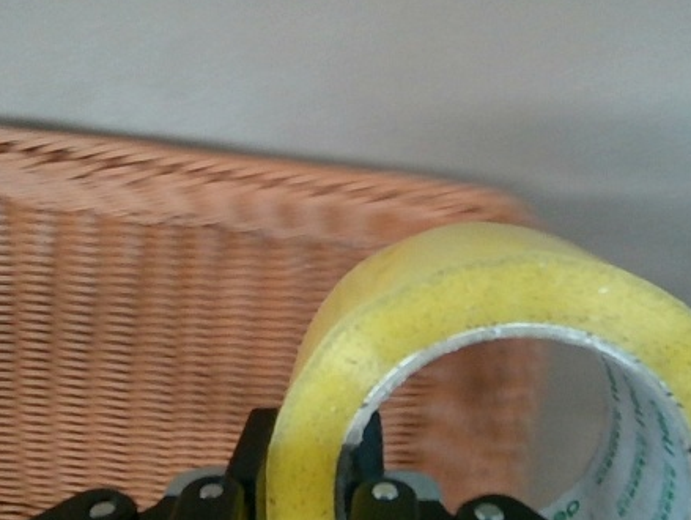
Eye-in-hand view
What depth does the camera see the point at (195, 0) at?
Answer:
approx. 11.6 in
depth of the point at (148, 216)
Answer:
approx. 12.2 in
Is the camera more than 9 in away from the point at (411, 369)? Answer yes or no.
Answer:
no
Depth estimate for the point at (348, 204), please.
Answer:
approx. 10.0 in
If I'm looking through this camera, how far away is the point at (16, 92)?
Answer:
approx. 12.2 in
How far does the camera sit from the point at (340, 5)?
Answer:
approx. 11.5 in
